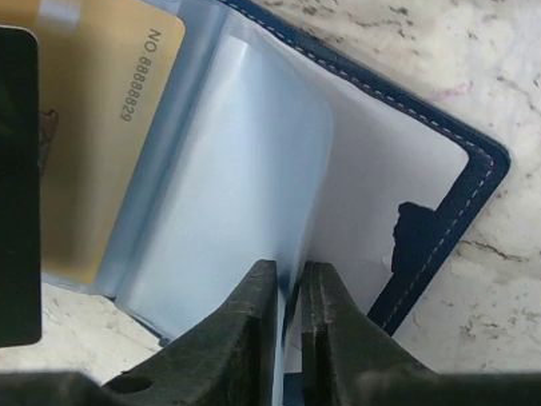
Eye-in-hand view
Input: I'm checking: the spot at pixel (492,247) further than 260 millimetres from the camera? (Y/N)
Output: N
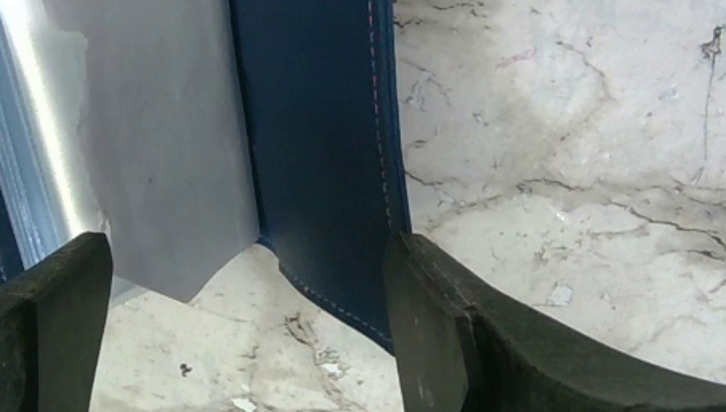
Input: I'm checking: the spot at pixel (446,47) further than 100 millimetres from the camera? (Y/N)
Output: Y
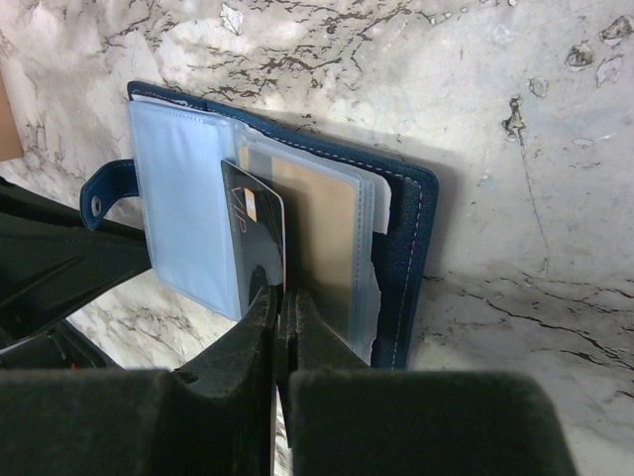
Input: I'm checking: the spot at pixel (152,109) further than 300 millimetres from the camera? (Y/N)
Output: N
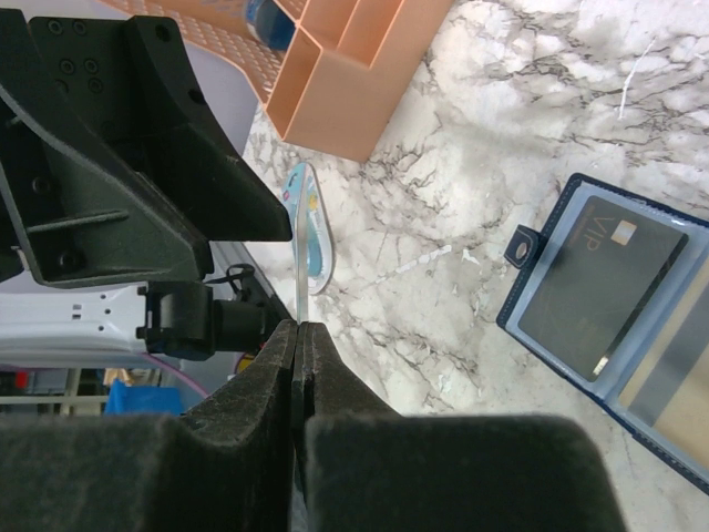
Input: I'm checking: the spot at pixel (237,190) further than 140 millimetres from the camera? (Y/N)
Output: Y
